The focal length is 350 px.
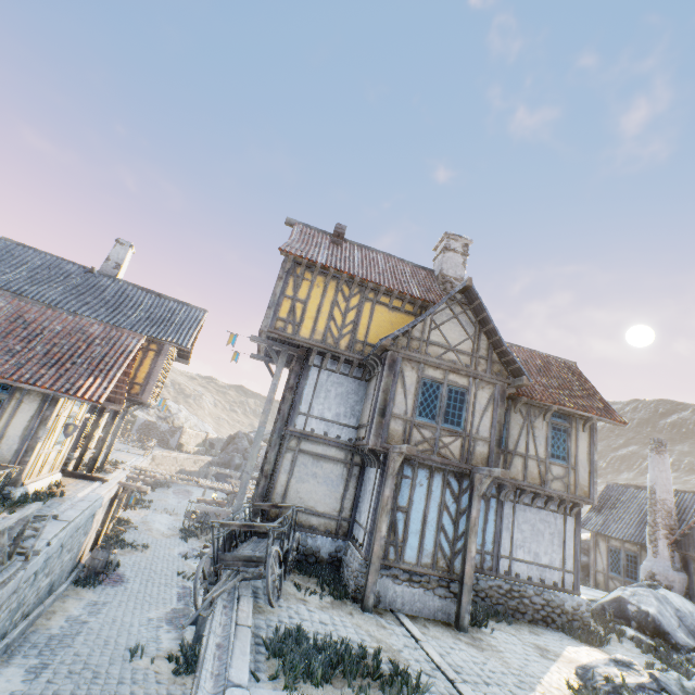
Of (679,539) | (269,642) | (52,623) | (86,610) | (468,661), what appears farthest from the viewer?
(679,539)

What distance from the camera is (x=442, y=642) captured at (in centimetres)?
808

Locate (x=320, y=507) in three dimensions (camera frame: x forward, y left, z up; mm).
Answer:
(11594, 888, -5344)

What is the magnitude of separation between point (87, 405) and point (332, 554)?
11.8 m

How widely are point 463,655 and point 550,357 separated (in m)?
12.2

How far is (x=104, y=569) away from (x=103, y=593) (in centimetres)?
140

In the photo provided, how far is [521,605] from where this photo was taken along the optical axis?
1116cm

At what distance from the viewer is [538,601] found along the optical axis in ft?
37.0

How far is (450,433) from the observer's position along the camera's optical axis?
10.7 m

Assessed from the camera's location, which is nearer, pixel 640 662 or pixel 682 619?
pixel 640 662

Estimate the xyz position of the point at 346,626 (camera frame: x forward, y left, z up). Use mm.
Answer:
(7719, 12, -6187)

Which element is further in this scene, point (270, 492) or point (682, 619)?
point (682, 619)

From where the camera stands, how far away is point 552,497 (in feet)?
39.9

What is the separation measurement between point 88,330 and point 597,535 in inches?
1090

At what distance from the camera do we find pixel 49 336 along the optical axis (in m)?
12.4

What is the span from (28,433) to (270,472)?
7575 mm

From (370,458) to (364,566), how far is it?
3080 mm

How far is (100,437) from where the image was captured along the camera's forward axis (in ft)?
61.5

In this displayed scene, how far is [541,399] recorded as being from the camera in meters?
12.5

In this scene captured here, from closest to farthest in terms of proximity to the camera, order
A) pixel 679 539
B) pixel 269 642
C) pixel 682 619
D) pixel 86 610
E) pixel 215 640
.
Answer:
pixel 215 640 < pixel 269 642 < pixel 86 610 < pixel 682 619 < pixel 679 539

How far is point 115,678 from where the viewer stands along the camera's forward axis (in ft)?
24.2

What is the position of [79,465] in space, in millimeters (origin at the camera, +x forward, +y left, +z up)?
(15984, 12313, -5420)

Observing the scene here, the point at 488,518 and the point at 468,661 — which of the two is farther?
the point at 488,518
